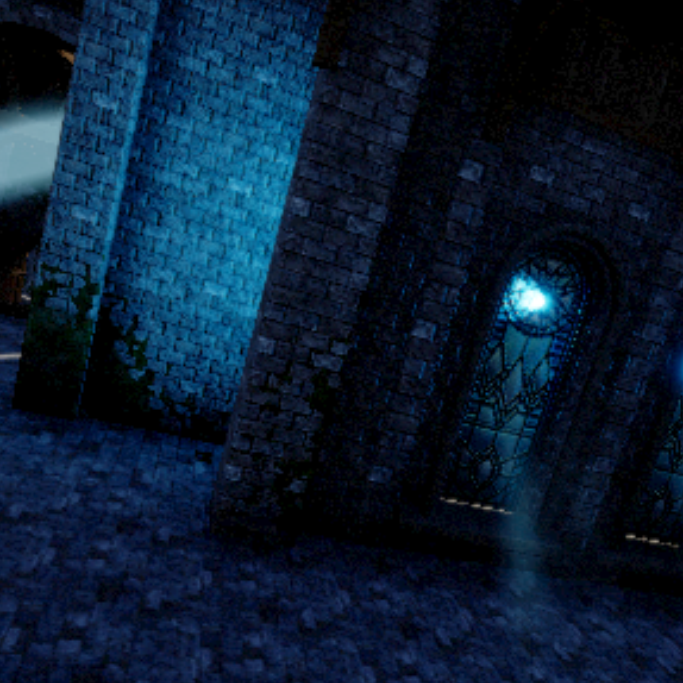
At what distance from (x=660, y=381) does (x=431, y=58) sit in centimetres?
513

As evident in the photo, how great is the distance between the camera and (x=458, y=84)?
29.8 feet

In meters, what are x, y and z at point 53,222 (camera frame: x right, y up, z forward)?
(-3.78, 1.52, 11.37)

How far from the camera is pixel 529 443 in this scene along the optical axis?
10.4 metres

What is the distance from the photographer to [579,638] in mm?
8592

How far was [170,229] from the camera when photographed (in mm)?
11865

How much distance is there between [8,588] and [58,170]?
20.3 ft

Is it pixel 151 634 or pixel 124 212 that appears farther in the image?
pixel 124 212

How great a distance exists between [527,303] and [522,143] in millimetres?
2014

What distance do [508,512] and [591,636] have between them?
2273 mm

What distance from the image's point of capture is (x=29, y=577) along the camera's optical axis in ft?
23.8

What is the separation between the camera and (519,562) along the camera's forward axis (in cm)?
1034

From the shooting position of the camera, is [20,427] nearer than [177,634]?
No

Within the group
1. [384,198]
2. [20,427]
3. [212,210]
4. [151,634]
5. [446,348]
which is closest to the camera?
[151,634]

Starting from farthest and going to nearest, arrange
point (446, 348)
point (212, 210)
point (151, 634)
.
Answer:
point (212, 210) > point (446, 348) > point (151, 634)

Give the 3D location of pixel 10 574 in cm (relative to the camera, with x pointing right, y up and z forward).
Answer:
(-295, -215, 723)

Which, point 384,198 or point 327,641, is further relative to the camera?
point 384,198

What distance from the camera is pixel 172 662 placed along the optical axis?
21.0 feet

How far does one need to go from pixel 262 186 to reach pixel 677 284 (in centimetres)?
611

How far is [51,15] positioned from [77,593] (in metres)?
15.6

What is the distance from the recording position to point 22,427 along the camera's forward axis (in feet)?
36.7

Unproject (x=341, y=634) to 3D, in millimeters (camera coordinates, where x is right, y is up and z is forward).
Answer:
(7, -2962, 7462)

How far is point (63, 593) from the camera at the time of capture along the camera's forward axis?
710 cm
